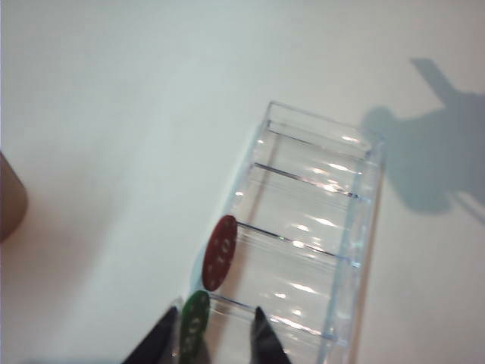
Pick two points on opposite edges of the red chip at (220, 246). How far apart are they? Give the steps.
Actual span ≈ 3.7 cm
Edge pixels: (209, 290), (229, 215)
Span in the image = √((229 - 209)² + (290 - 215)²) = 78 px
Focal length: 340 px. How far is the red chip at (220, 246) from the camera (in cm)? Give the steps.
Depth = focal length · actual span / span in the image = 340 · 3.7 / 78 = 16.1 cm
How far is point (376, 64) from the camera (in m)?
0.28
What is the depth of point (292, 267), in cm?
19.3
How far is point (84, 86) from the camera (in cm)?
24.4
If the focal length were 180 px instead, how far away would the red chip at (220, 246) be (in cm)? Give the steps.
Depth = focal length · actual span / span in the image = 180 · 3.7 / 78 = 8.5 cm
